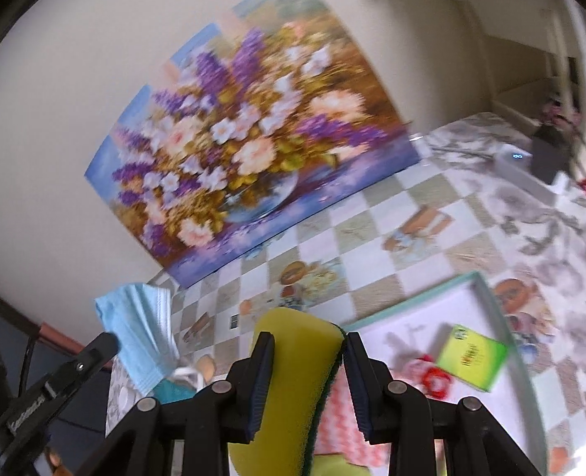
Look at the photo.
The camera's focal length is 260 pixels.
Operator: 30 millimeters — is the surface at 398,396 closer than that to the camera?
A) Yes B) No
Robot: B
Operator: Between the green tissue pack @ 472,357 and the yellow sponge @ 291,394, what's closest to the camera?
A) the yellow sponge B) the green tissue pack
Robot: A
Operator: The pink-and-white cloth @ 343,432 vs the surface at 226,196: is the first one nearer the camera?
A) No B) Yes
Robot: B
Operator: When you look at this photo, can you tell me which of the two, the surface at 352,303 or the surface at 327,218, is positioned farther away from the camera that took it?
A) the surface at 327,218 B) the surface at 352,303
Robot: A
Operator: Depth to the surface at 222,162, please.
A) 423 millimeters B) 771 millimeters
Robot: A
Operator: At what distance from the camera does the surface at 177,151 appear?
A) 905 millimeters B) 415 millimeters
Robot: B
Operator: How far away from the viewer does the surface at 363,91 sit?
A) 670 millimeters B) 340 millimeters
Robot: B
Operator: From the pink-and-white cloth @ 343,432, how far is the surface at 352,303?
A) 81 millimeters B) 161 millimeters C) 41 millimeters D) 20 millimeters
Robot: B
